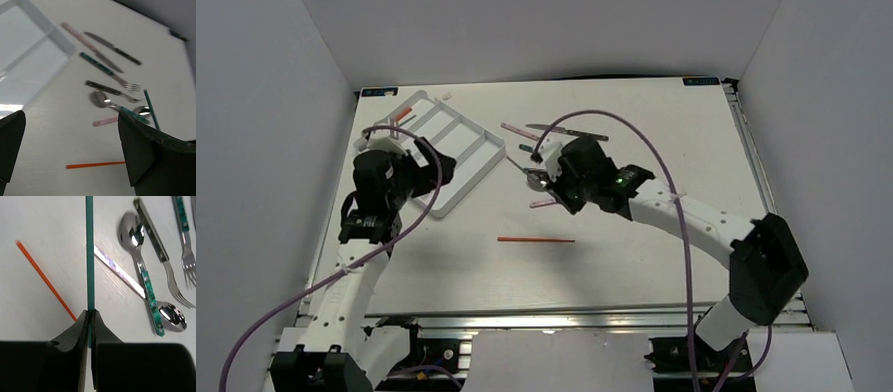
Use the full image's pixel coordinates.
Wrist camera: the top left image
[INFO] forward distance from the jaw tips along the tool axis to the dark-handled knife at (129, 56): 34.5 cm.
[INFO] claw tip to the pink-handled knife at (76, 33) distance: 34.6 cm.
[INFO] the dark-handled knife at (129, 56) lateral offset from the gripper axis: Right: 16.7 cm.
